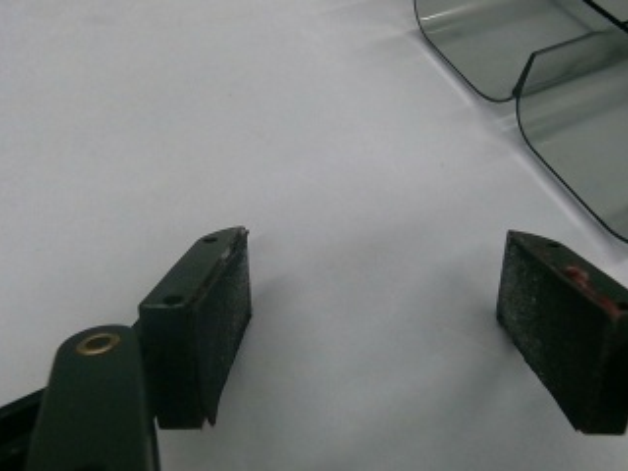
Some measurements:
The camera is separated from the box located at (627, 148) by 12.8cm.
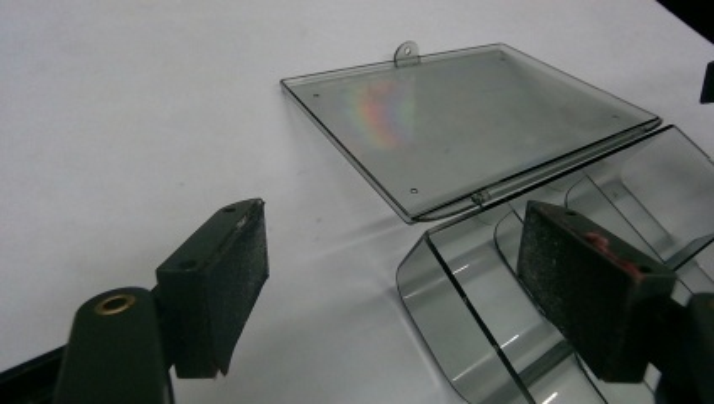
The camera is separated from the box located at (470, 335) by 12.1cm.
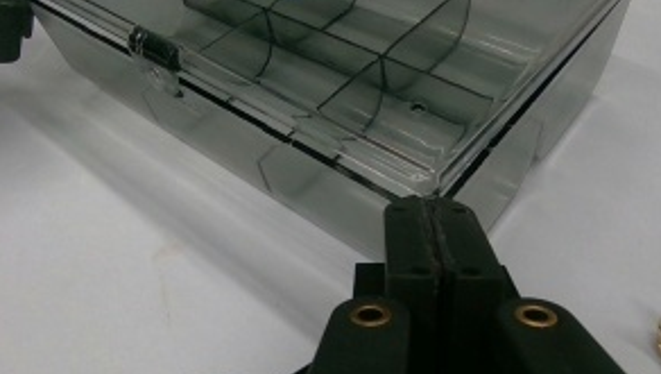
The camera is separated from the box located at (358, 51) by 17.9cm.
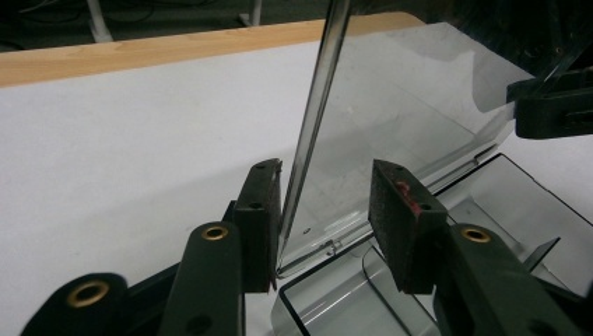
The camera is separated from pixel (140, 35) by 142.8cm.
